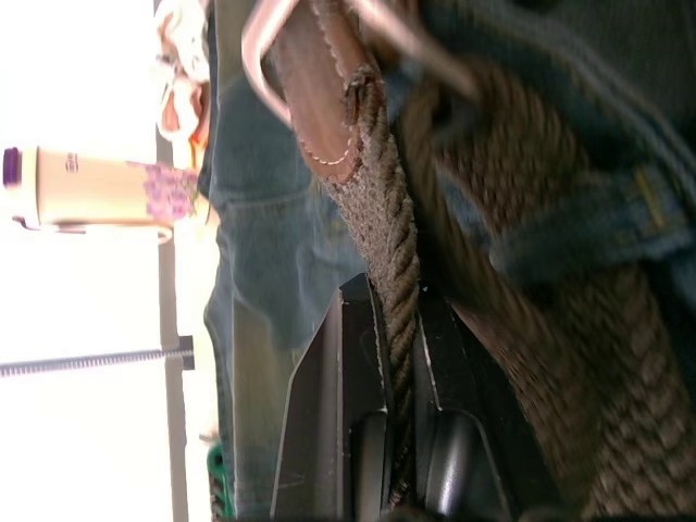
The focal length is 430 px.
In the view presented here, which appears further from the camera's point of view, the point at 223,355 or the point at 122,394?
the point at 122,394

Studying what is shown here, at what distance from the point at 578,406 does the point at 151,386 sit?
0.718 metres

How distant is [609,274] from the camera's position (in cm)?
9.0

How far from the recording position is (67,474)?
0.613 m

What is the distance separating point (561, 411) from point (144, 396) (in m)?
0.720

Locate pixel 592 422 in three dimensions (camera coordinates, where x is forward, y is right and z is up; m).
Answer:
(0.083, 0.048, -0.032)

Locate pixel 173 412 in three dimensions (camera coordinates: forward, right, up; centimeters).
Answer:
(67.7, -28.4, -24.8)

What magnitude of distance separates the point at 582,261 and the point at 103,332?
0.735 m

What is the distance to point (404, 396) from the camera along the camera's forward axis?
68 millimetres

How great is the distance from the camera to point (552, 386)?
0.080 m

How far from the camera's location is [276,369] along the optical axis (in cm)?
27.4

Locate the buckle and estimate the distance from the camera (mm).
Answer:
(265, 65), 108 mm

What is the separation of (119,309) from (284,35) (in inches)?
27.42

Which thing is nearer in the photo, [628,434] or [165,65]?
[628,434]

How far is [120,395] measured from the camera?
2.160ft

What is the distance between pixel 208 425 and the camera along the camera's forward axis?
0.487 metres

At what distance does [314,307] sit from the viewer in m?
0.247
